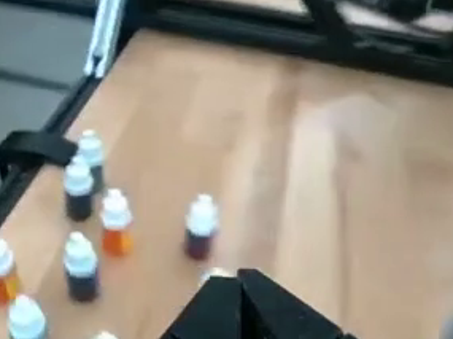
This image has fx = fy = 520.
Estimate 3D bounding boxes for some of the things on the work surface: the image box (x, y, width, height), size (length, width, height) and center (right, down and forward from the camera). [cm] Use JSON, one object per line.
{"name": "small dropper bottle", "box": [64, 232, 35, 70], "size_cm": [1.6, 1.3, 4.6], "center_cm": [-8.2, 5.8, 28.5]}
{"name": "small dropper bottle", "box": [64, 156, 30, 65], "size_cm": [1.6, 1.6, 4.1], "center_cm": [-9.7, 1.6, 33.5]}

